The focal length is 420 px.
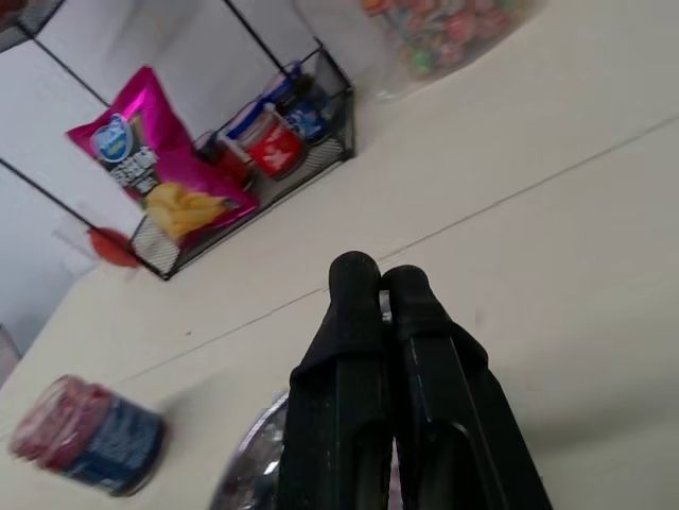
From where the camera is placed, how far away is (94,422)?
27.0cm

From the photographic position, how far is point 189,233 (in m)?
0.52

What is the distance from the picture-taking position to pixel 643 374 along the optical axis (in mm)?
143

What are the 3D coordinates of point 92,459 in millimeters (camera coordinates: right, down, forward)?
(-157, 133, 270)

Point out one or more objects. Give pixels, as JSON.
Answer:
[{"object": "wire rack", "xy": [334, 120]}]

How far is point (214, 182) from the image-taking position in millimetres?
482

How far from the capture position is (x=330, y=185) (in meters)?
0.42

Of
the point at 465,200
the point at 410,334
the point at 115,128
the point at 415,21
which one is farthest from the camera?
the point at 115,128

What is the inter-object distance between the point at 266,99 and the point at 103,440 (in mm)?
370

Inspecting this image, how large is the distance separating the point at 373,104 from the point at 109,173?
31.5 centimetres

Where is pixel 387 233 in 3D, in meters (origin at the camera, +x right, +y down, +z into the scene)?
(0.039, -0.016, 0.302)

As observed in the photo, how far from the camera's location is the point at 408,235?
28.4 cm

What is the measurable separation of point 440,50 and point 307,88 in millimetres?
151

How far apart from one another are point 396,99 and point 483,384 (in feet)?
1.42

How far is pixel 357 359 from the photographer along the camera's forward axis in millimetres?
66

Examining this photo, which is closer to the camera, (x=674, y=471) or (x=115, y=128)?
(x=674, y=471)

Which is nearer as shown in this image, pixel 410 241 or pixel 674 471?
pixel 674 471

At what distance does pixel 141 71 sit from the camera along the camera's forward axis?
17.42 inches
